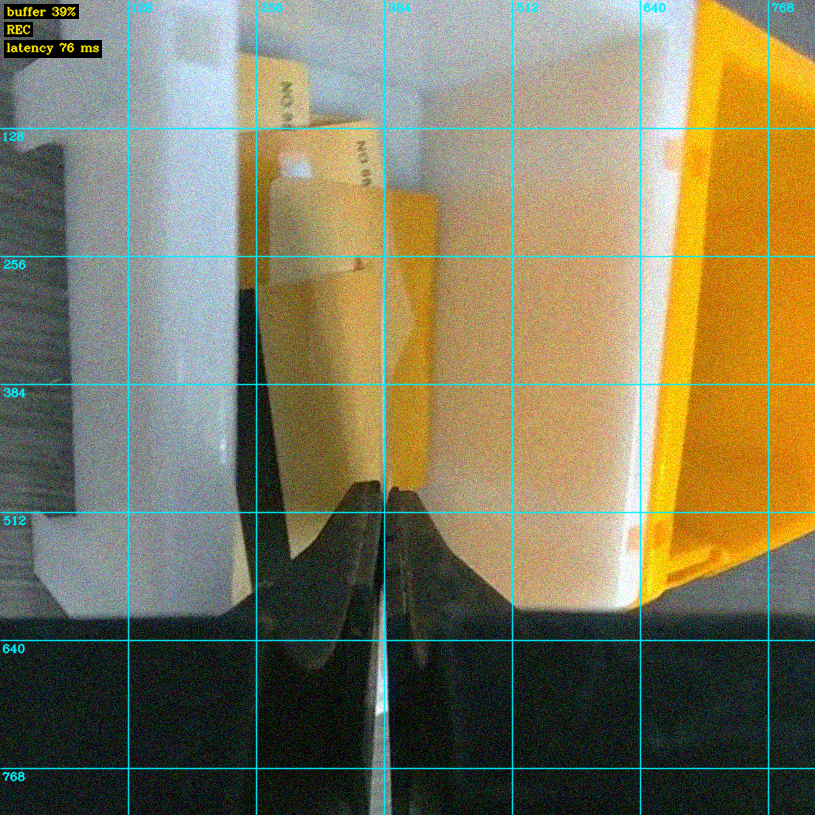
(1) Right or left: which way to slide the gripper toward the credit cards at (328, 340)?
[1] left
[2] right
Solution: 1
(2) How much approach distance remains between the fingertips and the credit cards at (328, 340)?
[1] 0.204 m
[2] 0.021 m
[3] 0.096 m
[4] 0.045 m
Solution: 4
